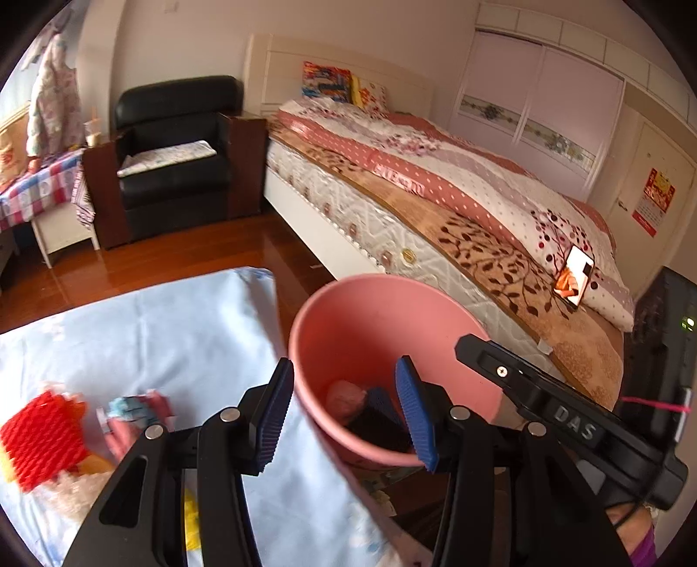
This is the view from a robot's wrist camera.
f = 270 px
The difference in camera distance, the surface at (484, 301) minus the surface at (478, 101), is -63.4 inches.
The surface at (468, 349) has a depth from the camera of 6.1 inches.
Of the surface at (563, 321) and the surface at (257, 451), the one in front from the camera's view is the surface at (257, 451).
